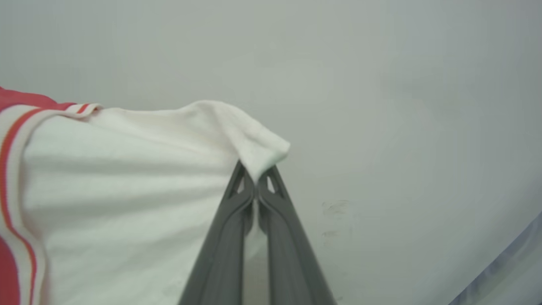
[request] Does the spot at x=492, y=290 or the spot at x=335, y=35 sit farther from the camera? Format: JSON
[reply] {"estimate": "spot at x=492, y=290"}
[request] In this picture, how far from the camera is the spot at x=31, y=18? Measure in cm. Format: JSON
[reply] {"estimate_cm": 46.5}
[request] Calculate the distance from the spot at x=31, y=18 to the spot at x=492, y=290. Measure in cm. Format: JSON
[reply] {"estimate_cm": 141.4}
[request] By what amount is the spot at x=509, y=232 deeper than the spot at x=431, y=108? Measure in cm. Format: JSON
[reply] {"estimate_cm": 14.9}
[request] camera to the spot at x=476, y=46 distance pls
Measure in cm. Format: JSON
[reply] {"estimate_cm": 50.8}
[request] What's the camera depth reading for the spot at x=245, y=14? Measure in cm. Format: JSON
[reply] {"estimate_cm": 48.0}
